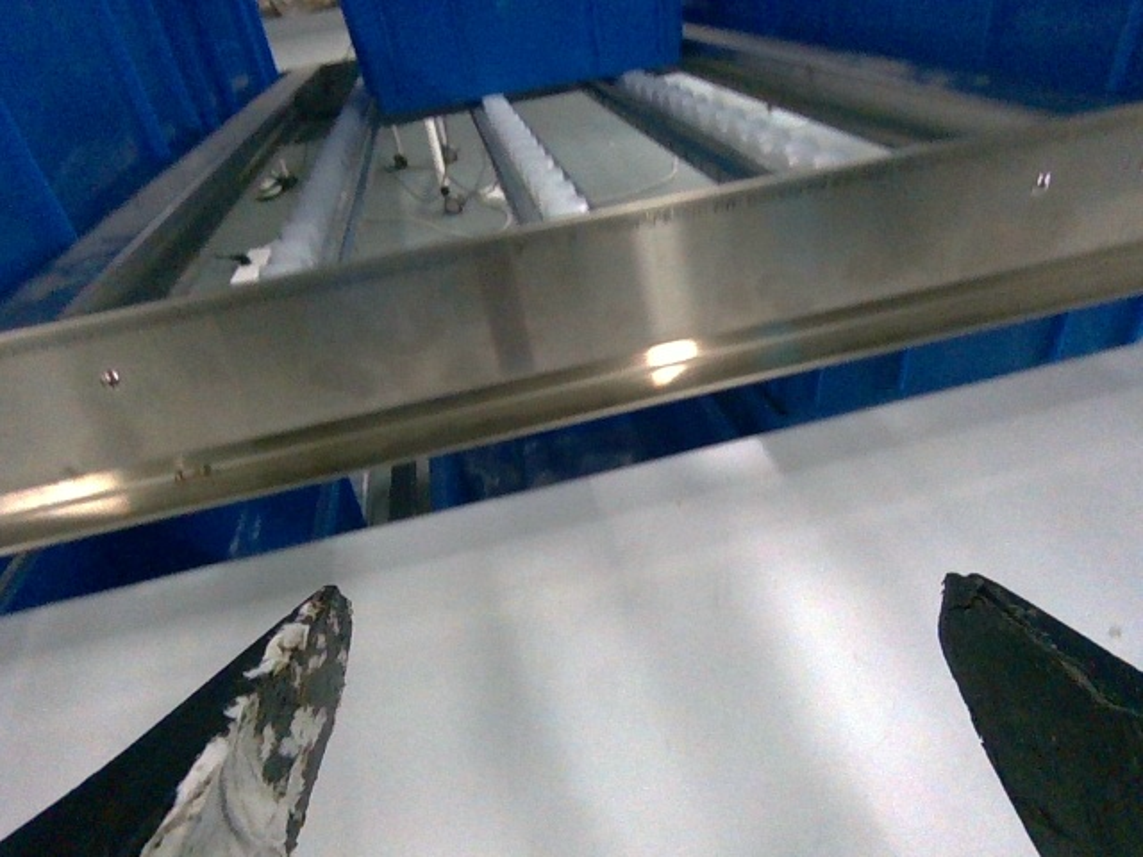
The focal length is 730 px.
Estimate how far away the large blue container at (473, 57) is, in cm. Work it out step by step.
True span ≈ 31.7 cm
Edges: (358, 57), (677, 57)
Span in pixels = 677 - 358 = 319 px
Distance from the camera = focal length * true span / span in pixels = 730 * 31.7 / 319 = 72.5 cm
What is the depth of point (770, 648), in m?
0.332
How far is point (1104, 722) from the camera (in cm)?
7.4
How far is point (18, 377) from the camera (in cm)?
26.9
